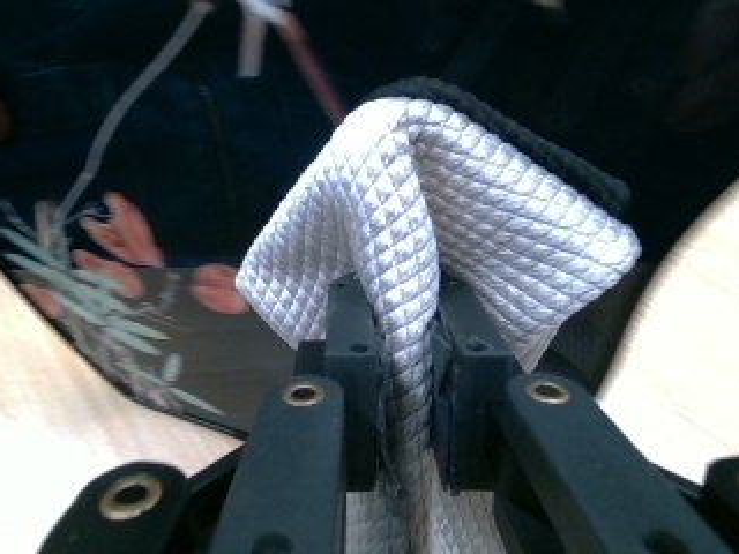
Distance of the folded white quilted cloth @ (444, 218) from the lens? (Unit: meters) About 0.092 meters from the camera.
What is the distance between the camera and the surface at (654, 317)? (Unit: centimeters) Close to 23.0 centimeters.
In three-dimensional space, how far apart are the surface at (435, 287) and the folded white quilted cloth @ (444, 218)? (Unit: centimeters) Best guess: 1.3 centimeters.
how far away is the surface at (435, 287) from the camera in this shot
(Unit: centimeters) Approximately 9.0 centimeters.
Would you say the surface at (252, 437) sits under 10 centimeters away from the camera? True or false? true
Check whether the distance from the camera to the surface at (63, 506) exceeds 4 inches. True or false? true
